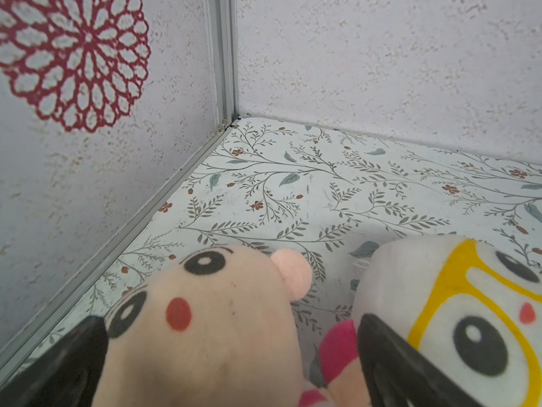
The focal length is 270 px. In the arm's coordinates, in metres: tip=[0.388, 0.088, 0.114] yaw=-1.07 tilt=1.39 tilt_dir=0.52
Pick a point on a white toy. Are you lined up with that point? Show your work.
White toy: at (472, 334)
Spot straight below the gripper: (241, 352)
Offset right in the picture: about 0.099 m
Offset up in the picture: about 0.008 m
Picture right, in the arm's axes = (cos(yaw), sin(yaw)) = (cos(-1.07), sin(-1.07)) = (0.480, -0.877)
Picture up, in the arm's axes = (-sin(yaw), cos(yaw)) = (0.877, 0.480)
Move = offset right * picture right + offset up * picture up = 0.099 * (0.480, -0.877) + 0.008 * (0.877, 0.480) = (0.055, -0.083) m
New position = tip + move = (0.388, 0.088) + (0.055, -0.083) = (0.443, 0.005) m
Length of the move = sqrt(0.055^2 + (-0.083)^2) = 0.100 m
Lined up (within 0.02 m)? 0.100 >= 0.02, so no
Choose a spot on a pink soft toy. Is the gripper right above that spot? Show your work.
Pink soft toy: at (205, 363)
Spot straight below the gripper: (241, 352)
Offset right in the picture: about -0.014 m
Offset up in the picture: about -0.003 m
Picture right, in the arm's axes = (cos(yaw), sin(yaw)) = (cos(-1.07), sin(-1.07)) = (0.480, -0.877)
Picture up, in the arm's axes = (-sin(yaw), cos(yaw)) = (0.877, 0.480)
Move = offset right * picture right + offset up * picture up = -0.014 * (0.480, -0.877) + (-0.003) * (0.877, 0.480) = (-0.009, 0.011) m
New position = tip + move = (0.388, 0.088) + (-0.009, 0.011) = (0.379, 0.099) m
Length of the move = sqrt((-0.009)^2 + 0.011^2) = 0.014 m
Lined up (within 0.02 m)? 0.014 < 0.02, so yes
